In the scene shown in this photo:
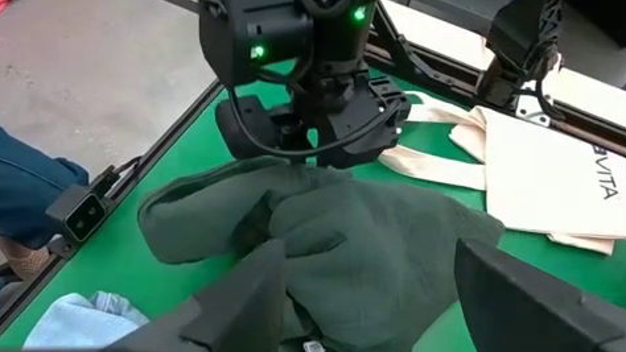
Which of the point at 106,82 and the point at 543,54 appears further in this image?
the point at 106,82

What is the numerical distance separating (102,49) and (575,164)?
6.195 feet

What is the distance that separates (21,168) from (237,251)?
516mm

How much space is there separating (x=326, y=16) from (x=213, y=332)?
0.268 m

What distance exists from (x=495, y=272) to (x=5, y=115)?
1.932m

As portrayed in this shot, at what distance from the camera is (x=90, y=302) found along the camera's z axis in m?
0.404

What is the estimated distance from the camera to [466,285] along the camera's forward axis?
3.74 inches

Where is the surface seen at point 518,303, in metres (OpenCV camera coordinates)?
(0.037, 0.023, 0.074)

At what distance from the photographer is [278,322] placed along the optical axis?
0.095 m

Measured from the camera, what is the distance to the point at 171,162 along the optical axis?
53.9 cm

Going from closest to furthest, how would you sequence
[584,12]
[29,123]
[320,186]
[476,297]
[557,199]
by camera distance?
[476,297]
[320,186]
[557,199]
[29,123]
[584,12]

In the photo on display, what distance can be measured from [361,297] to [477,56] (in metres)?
0.499

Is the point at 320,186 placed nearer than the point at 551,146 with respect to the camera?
Yes

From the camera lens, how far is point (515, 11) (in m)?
0.522

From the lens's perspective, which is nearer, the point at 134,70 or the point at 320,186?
the point at 320,186

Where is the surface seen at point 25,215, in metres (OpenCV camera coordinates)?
(-0.504, 0.070, 0.757)

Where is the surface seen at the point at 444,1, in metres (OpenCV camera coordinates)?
(0.581, -0.767, 1.891)

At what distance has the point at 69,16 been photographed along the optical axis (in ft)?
6.565

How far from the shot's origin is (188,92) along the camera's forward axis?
5.782 feet

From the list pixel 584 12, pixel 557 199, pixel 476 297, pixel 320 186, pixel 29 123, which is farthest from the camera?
pixel 584 12

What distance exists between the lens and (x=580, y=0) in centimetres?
236.0

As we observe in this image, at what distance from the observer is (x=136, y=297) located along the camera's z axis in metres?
0.439

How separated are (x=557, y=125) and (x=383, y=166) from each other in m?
0.275
